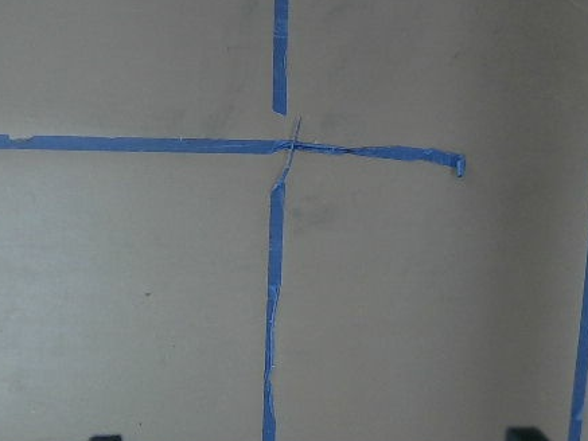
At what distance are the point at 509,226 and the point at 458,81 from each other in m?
0.114

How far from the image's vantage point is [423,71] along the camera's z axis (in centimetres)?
45.0

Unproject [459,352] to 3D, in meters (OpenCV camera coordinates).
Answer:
(0.126, 0.101, 0.484)

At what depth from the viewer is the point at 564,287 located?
0.483 m

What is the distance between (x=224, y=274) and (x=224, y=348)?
0.057 m

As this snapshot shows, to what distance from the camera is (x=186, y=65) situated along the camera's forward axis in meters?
0.435

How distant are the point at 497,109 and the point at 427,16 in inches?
3.29

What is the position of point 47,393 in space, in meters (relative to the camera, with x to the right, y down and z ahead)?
(-0.186, 0.131, 0.462)

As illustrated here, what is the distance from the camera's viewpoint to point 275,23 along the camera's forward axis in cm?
43.6

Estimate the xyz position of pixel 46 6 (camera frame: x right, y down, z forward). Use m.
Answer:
(-0.170, -0.148, 0.421)

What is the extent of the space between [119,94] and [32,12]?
7.9cm

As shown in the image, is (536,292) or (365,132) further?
(536,292)

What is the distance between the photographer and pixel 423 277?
473mm

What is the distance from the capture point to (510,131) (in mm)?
461

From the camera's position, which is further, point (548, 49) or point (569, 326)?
point (569, 326)

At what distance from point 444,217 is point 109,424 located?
0.974ft

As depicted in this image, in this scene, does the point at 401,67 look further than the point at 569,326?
No

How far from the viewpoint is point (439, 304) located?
477mm

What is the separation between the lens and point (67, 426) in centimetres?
46.7

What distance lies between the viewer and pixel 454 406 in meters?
0.490

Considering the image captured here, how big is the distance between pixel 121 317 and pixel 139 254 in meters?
0.050
